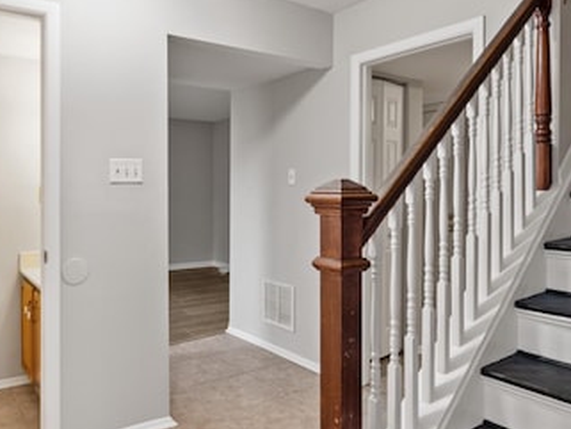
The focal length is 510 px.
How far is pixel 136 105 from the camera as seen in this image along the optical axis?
2.54 meters

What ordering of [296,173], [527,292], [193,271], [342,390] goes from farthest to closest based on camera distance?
[193,271] > [296,173] > [527,292] > [342,390]

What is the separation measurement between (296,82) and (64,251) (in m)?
2.15

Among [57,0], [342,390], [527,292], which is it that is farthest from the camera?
[57,0]

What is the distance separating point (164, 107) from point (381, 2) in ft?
4.83

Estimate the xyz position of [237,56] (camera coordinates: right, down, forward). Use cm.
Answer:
(-31, -98, 318)

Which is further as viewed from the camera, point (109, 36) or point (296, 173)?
point (296, 173)

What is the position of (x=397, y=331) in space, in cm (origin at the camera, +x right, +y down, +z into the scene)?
(32, 35, 152)

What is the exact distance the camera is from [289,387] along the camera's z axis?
323cm

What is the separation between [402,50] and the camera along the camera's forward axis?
9.92ft

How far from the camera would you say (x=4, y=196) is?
3.20 meters

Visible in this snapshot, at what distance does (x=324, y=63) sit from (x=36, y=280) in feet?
7.34

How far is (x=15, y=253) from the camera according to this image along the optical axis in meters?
3.22

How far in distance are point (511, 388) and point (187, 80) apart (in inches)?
121

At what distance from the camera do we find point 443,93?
15.8ft

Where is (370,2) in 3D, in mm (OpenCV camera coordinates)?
(511, -1287, 3187)

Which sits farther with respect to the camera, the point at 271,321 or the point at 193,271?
the point at 193,271

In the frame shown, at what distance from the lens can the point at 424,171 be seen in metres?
1.65

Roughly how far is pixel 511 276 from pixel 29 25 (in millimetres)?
2681

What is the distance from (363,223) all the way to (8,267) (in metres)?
2.69

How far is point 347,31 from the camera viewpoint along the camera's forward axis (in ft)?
11.0

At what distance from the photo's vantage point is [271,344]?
3.98 m
